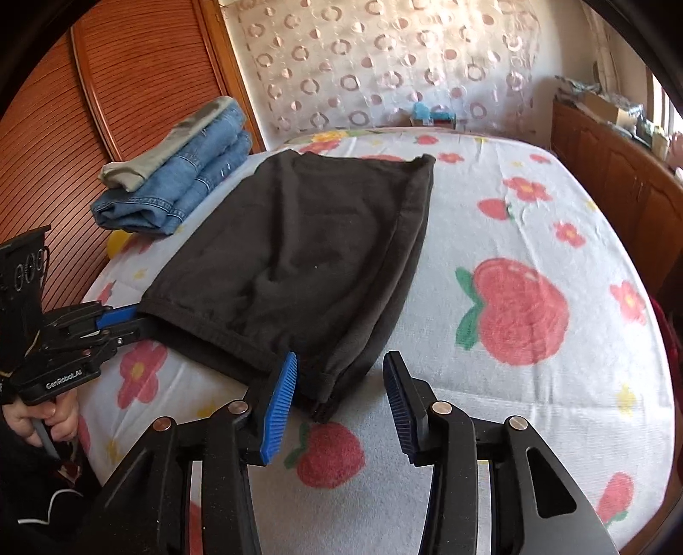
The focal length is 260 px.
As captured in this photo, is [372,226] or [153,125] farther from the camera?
[153,125]

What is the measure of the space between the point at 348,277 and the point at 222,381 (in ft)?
0.33

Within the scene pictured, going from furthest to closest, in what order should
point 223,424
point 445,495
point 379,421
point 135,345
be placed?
point 135,345 > point 379,421 > point 223,424 > point 445,495

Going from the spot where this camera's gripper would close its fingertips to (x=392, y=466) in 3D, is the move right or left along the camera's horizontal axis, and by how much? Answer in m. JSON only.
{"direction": "right", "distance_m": 0.022}

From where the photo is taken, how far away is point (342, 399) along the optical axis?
0.392ft

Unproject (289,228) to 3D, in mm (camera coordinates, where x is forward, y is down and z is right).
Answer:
(203, -52, -39)

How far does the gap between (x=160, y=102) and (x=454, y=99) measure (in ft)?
5.28

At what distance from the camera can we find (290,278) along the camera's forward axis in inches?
6.67

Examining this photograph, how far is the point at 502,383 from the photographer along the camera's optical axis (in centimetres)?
10.6

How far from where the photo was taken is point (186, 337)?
16.4 cm

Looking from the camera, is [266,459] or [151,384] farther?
[151,384]

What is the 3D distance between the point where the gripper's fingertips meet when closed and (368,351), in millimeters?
16

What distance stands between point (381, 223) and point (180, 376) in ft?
0.58

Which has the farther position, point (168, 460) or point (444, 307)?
point (444, 307)

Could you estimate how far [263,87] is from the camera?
4.650 feet

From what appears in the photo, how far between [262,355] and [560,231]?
0.24m

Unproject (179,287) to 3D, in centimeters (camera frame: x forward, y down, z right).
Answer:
(18.0, -0.6, -12.2)

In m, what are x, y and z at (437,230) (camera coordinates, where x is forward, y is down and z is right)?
(0.181, -0.047, 0.072)

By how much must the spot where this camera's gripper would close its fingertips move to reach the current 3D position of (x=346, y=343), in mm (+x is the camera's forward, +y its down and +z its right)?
(1, -13, 3)

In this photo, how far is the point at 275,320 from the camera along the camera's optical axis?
5.96 inches

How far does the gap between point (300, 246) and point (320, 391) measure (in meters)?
0.11

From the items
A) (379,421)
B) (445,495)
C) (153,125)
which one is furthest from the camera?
(153,125)

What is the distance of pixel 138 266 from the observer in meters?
0.26

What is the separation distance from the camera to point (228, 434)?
0.06 meters

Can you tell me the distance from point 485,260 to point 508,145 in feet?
0.82

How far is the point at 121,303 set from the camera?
0.730 feet

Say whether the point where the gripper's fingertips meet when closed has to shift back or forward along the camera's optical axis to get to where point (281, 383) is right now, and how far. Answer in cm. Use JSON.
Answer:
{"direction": "back", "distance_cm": 3.8}
